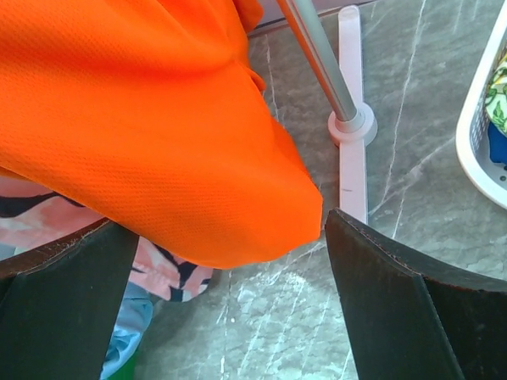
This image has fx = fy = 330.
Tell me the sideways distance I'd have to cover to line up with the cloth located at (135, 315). 11.6 cm left.
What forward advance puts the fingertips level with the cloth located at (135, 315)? Approx. 3.5 cm.
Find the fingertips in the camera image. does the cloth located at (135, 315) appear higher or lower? Lower.
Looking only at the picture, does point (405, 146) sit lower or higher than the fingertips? Higher.
